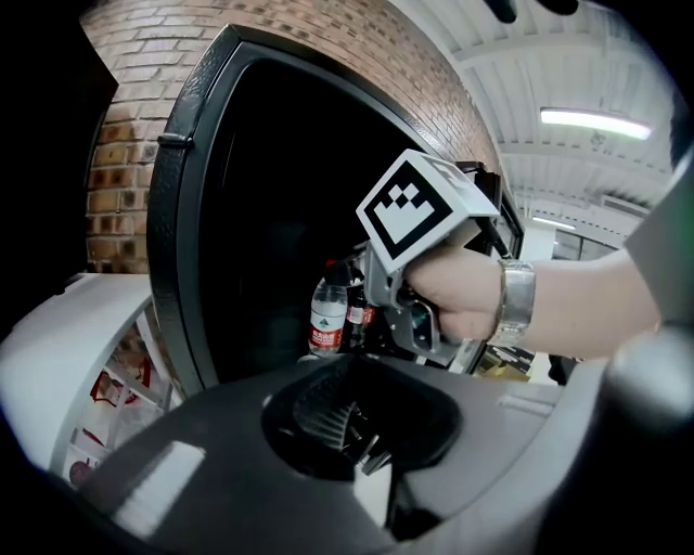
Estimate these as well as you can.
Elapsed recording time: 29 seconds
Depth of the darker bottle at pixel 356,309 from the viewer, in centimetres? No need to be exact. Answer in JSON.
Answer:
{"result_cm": 29}
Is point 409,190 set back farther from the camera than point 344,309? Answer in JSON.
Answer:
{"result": false}
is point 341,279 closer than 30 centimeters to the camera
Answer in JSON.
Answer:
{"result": true}
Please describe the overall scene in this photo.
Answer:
A wide-angle view shows a hand holding a device topped with a white cube that bears a black-and-white marker. Behind it, bottles stand in front of a large dark surface with a black frame, set against a brick wall. A white piece of furniture is on the left, and a white ceiling with lights is visible on the right.
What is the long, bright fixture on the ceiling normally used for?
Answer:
It is normally used to illuminate the room.
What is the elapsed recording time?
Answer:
The elapsed recording time is 29 seconds.
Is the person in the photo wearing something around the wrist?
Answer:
Yes, a metallic band.
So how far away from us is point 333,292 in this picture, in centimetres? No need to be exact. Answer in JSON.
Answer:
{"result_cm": 26}
